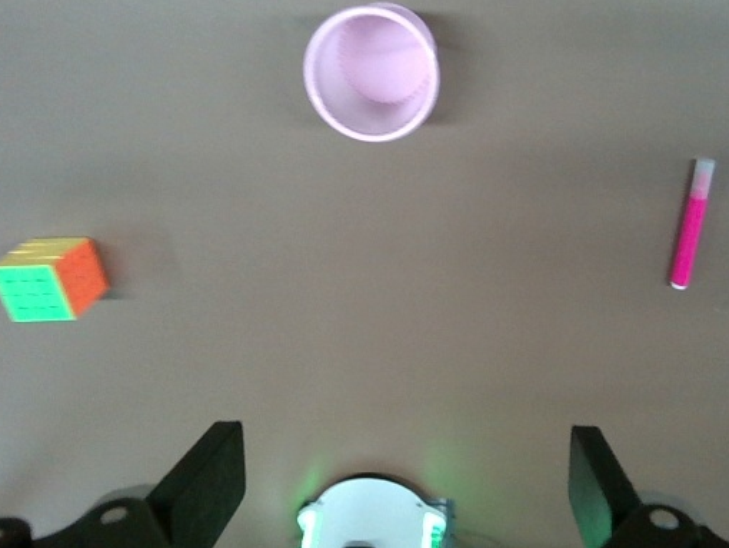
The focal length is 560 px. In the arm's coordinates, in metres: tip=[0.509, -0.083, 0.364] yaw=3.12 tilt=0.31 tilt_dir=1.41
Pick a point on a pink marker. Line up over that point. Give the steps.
Pink marker: at (696, 206)
Where the gripper would land: (446, 160)
Gap right in the image ≈ 0.231 m
Gap up in the image ≈ -0.045 m
Image right, in the arm's axes = (cos(yaw), sin(yaw)) = (cos(3.12), sin(3.12)) = (-1.000, 0.022)
Image up, in the arm's axes = (-sin(yaw), cos(yaw)) = (-0.022, -1.000)
Move = gap right × image right + gap up × image up = 0.231 × (-1.000, 0.022) + (-0.045) × (-0.022, -1.000) = (-0.230, 0.050) m
Goal = tip + move = (0.509, -0.083) + (-0.230, 0.050) = (0.279, -0.033) m
Length of the move = √((-0.230)² + 0.050²) = 0.235 m
Already lined up (within 0.02 m)? 0.235 ≥ 0.02, so no
